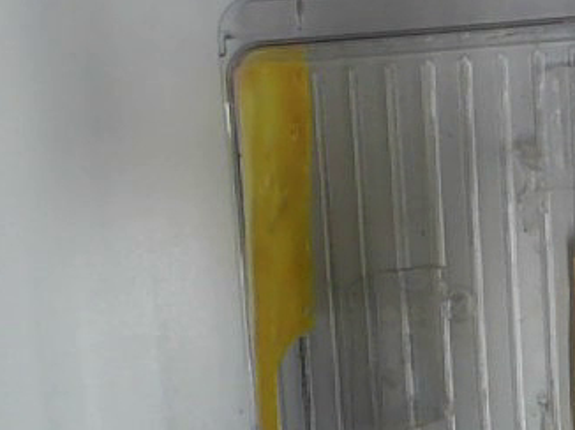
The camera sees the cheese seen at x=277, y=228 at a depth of 9.6 inches.
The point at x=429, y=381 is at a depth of 11.1 inches.
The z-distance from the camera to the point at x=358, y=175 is 10.6 inches.
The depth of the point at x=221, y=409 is 11.0 inches.
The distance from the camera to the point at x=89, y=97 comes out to 10.2 inches.
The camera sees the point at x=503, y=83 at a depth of 10.6 inches.
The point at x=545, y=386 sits 11.2 inches from the camera.
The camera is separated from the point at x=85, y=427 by 10.9 inches.
